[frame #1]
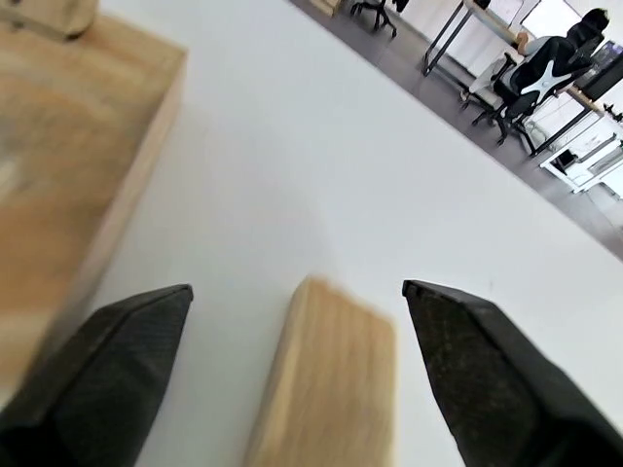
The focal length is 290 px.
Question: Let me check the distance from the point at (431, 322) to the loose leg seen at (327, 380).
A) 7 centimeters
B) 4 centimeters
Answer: B)

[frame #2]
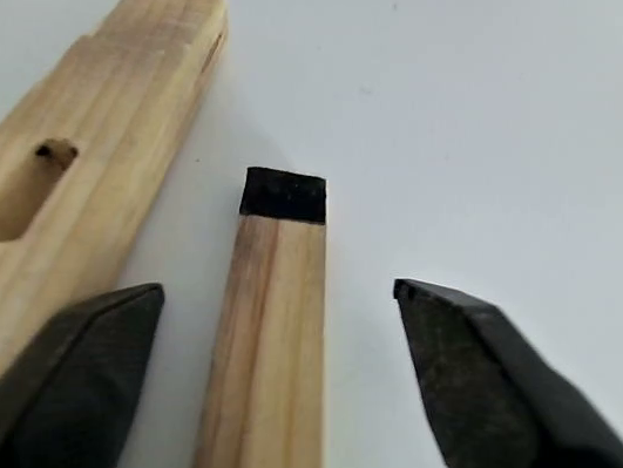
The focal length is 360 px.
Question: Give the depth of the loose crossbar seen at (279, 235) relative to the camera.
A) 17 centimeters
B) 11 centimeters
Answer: B)

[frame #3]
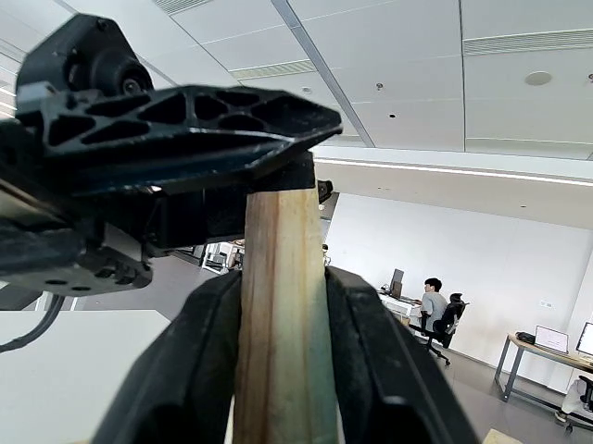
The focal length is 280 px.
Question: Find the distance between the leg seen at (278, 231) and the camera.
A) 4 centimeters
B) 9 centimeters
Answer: B)

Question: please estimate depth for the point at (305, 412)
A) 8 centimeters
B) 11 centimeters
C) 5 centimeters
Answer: A)

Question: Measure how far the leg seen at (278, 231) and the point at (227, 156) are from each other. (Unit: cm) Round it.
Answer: 3 centimeters

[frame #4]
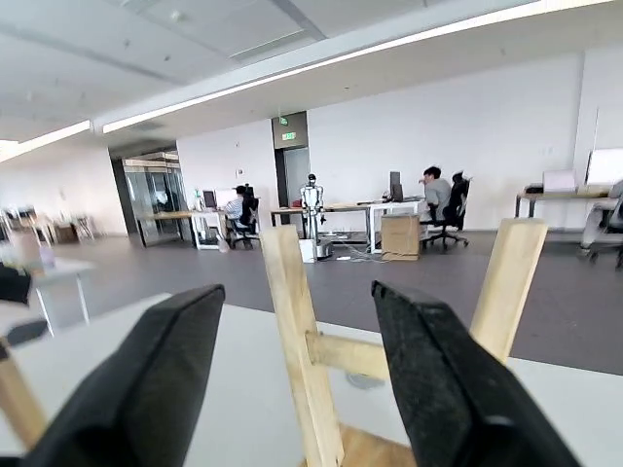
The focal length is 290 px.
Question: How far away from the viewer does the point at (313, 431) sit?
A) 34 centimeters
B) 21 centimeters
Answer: B)

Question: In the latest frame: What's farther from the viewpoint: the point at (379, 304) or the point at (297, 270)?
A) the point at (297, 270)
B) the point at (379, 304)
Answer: A)

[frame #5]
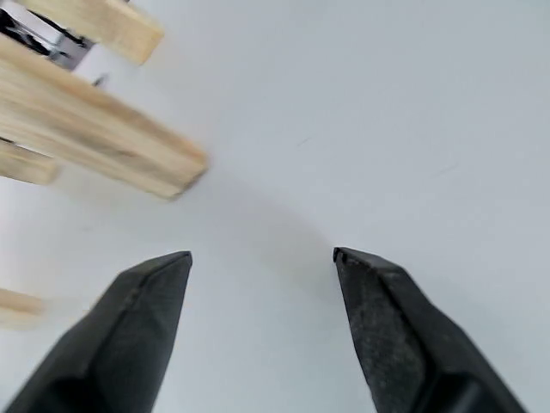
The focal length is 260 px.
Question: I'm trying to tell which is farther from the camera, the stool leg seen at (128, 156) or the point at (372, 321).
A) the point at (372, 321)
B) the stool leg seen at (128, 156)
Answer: B)

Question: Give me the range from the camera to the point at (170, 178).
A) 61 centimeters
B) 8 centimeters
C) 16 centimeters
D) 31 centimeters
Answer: C)

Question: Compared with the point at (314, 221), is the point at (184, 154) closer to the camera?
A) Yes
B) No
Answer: B)

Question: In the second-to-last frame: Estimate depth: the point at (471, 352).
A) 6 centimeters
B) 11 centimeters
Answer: A)

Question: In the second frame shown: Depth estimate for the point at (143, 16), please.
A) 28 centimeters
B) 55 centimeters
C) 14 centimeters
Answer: C)

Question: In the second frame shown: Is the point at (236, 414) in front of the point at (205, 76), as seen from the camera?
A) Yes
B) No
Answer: A)

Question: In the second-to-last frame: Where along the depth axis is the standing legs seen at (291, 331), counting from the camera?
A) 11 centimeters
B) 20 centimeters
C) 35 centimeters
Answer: B)

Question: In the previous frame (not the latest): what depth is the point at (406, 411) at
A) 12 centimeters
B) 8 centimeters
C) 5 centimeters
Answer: B)

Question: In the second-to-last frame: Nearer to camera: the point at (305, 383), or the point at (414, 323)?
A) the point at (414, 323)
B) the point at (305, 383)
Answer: A)

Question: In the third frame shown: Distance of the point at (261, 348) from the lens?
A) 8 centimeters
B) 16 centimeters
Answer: A)

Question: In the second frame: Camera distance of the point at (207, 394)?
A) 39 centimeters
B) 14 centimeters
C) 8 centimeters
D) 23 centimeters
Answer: C)

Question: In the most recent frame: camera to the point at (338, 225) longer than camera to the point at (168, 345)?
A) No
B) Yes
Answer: B)

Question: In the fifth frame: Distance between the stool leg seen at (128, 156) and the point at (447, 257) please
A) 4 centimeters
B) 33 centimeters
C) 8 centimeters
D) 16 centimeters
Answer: D)

